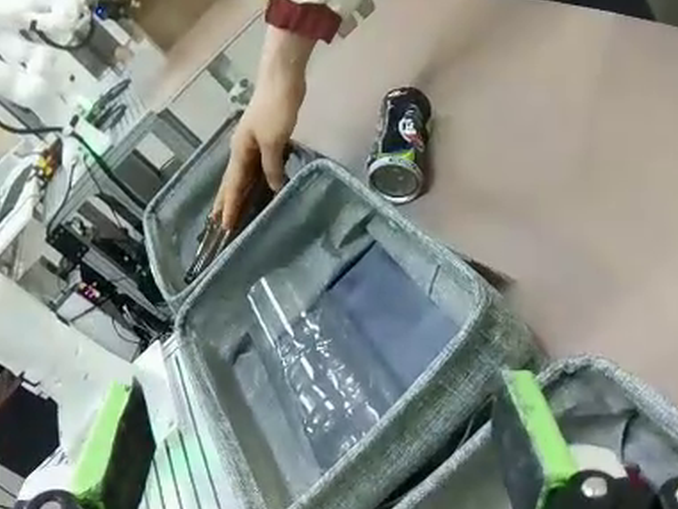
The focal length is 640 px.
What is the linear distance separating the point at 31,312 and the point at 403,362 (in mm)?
585

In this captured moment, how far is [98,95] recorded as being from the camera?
2.387 m

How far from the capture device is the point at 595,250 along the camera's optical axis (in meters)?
0.467

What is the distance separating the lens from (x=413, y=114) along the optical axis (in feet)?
2.207

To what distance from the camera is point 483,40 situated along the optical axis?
29.60 inches

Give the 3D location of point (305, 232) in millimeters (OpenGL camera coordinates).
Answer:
(-33, 21, -626)

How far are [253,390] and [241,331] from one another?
66 millimetres

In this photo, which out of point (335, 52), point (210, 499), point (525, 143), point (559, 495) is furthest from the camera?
point (335, 52)

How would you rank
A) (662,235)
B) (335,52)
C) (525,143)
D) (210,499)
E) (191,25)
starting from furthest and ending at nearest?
1. (191,25)
2. (335,52)
3. (210,499)
4. (525,143)
5. (662,235)

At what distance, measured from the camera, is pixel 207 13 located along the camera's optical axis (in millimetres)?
2545

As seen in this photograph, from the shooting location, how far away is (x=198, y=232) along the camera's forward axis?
91.2 centimetres

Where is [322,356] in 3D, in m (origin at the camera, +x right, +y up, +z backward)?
(-0.014, -0.092, -0.577)

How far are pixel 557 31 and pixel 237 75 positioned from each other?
1.772 m

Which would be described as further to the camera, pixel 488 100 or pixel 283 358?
pixel 488 100

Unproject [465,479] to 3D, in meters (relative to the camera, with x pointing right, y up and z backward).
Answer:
(0.073, -0.128, -0.350)

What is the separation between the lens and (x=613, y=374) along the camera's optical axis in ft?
1.014

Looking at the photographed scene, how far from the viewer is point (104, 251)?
2345 millimetres

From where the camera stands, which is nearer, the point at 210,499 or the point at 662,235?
the point at 662,235

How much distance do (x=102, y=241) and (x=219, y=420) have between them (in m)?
2.019

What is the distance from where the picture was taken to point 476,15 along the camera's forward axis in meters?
0.800

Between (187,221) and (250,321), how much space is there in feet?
1.076

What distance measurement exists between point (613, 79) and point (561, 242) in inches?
7.44

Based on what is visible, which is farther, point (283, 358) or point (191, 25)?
point (191, 25)
